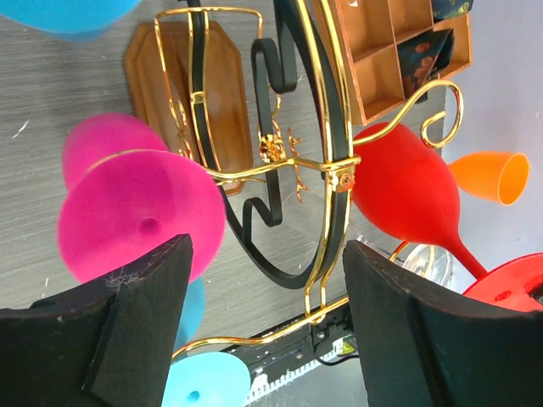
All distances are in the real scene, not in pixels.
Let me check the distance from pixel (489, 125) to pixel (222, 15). 540 mm
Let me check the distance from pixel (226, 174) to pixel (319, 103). 64 mm
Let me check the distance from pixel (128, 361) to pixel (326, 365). 656 mm
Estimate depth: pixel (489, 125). 635 mm
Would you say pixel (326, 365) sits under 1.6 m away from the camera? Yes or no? Yes
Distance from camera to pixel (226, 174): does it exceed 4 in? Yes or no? Yes
